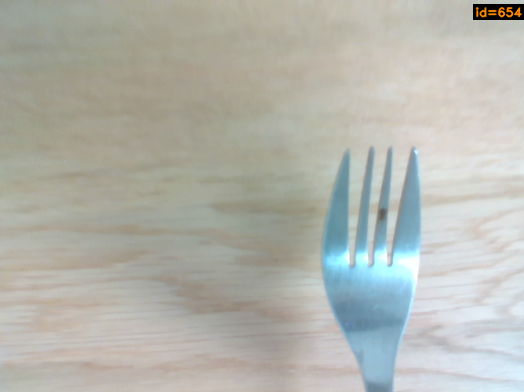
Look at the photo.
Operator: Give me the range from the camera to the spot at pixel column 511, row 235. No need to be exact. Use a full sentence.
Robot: The estimated depth of the spot at pixel column 511, row 235 from the camera is 176 mm.
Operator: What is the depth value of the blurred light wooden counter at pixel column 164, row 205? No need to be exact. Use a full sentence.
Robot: Measured from the camera, the blurred light wooden counter at pixel column 164, row 205 is 172 mm away.
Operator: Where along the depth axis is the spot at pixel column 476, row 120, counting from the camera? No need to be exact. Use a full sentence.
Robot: The camera sees the spot at pixel column 476, row 120 at a depth of 173 mm.
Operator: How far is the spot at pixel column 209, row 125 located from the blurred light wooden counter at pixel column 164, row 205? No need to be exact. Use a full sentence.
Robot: Measured in 3D, the distance from the spot at pixel column 209, row 125 to the blurred light wooden counter at pixel column 164, row 205 is 32 mm.
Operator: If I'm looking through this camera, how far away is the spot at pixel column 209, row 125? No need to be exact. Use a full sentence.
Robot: From where the picture was taken, the spot at pixel column 209, row 125 is about 171 mm away.
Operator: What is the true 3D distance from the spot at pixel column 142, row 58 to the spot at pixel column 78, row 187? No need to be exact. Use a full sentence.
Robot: The vector from the spot at pixel column 142, row 58 to the spot at pixel column 78, row 187 has a length of 49 mm.
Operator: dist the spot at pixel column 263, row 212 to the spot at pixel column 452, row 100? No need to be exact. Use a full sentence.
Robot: The real-world distance between the spot at pixel column 263, row 212 and the spot at pixel column 452, row 100 is approximately 76 mm.
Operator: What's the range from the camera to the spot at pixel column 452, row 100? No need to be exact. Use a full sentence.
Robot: The distance from the camera to the spot at pixel column 452, row 100 comes out to 173 mm.
